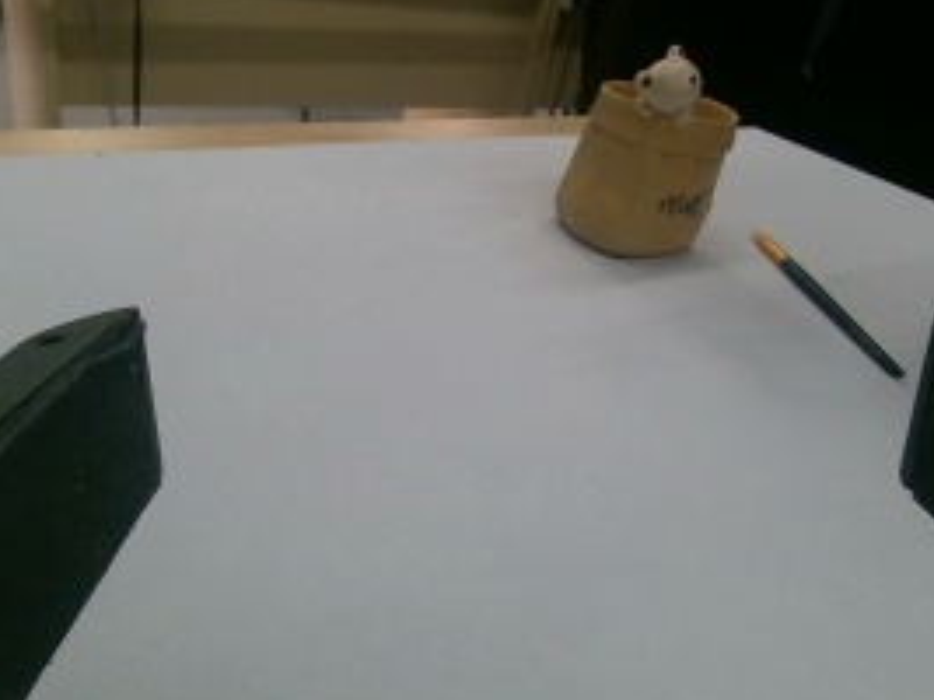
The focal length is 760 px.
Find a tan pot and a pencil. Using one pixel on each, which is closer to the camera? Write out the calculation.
Tan pot: at (634, 197), depth: about 38.5 cm
Pencil: at (764, 239), depth: about 45.0 cm
Comparison: 38.5 < 45.0
Closer: tan pot
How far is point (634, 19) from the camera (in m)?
1.42
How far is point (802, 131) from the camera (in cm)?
107.1
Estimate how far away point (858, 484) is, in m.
0.27
